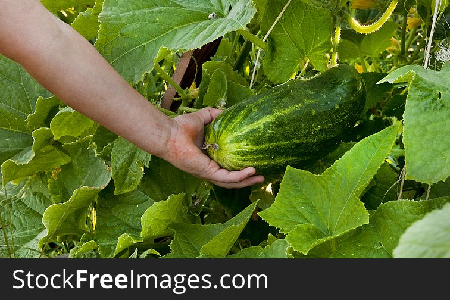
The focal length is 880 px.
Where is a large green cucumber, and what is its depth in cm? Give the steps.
Pixel: (287, 122)
Endpoints: (209, 155), (365, 90)
Span in pixels = √((365 − 209)² + (155 − 90)²) = 169 px
Physical span ≈ 24.0 cm
Depth = focal length × physical span ÷ span in pixels = 880 × 24.0 ÷ 169 = 125.0 cm
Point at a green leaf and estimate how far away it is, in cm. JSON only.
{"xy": [378, 231], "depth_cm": 110.5}
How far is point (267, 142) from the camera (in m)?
1.232
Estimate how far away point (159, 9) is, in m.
1.297
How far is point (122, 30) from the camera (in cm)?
126.3
